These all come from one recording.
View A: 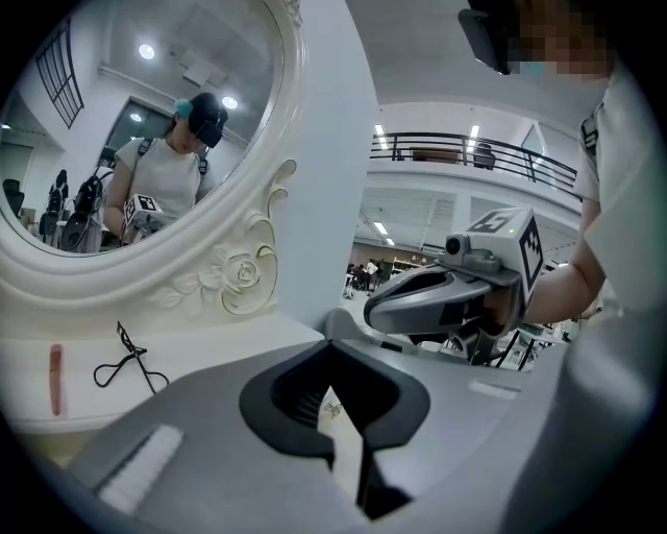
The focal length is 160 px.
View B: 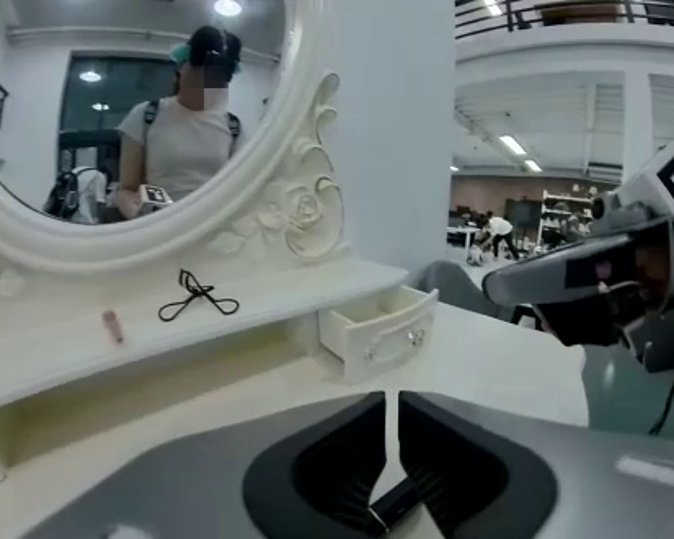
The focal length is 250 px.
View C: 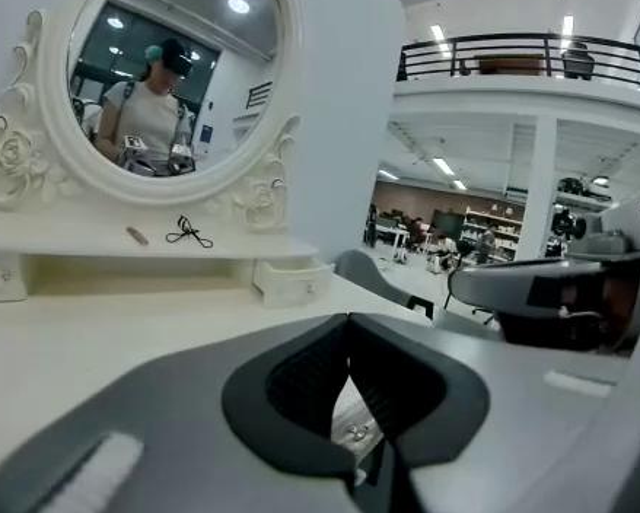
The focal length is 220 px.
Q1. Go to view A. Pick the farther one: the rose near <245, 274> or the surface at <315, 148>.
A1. surface at <315, 148>

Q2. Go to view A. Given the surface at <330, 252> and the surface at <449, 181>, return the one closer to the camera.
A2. surface at <330, 252>

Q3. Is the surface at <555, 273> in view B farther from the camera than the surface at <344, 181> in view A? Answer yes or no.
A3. no

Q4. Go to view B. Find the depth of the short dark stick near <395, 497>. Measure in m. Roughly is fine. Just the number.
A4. 0.13

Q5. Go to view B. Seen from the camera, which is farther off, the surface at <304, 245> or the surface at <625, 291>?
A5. surface at <304, 245>

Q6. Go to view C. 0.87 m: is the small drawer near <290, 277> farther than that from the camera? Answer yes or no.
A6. no

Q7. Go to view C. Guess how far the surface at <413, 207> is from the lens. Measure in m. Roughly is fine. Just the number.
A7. 4.78

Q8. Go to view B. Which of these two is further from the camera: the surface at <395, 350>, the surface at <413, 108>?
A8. surface at <413, 108>

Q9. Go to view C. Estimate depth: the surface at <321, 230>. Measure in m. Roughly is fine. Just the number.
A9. 0.78

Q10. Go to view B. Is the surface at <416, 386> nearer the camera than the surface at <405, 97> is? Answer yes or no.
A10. yes

